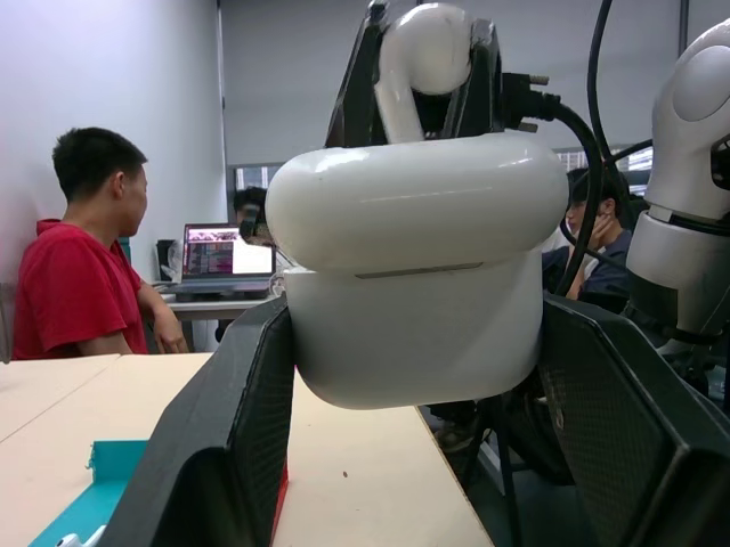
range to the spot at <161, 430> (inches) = 2.4
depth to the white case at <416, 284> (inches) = 3.2
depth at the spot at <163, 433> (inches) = 2.4
